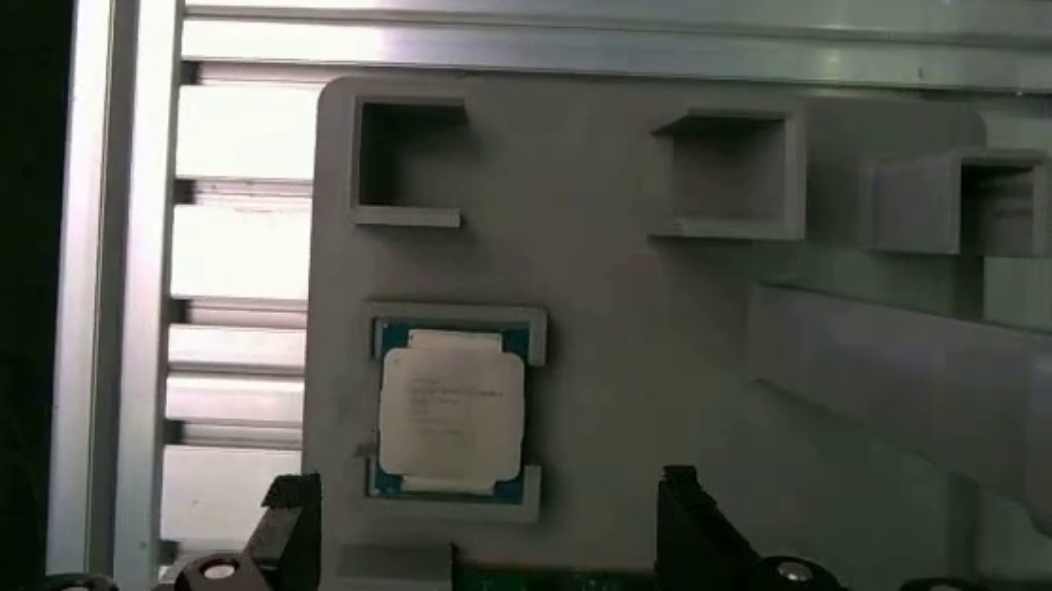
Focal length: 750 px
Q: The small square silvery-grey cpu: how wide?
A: 4.3 cm
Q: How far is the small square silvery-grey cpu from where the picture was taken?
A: 22.6 cm
